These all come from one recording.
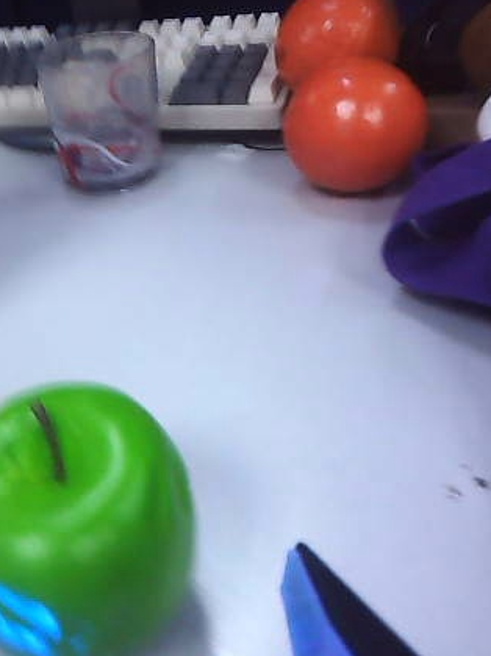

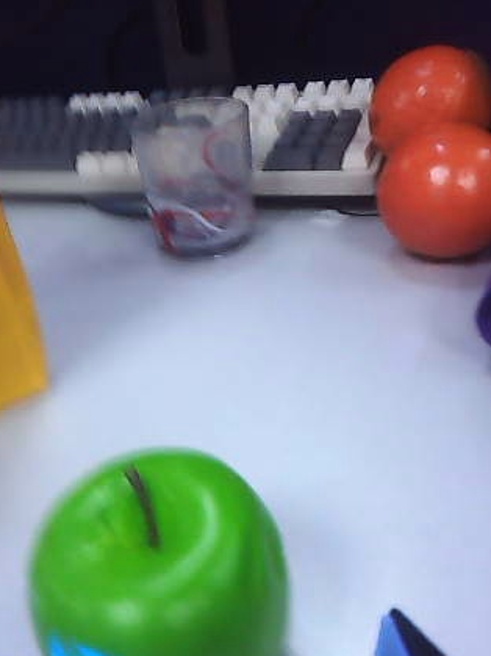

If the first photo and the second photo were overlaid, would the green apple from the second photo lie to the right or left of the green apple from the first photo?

right

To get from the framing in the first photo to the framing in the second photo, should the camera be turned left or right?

left

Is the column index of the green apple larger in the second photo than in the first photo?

yes

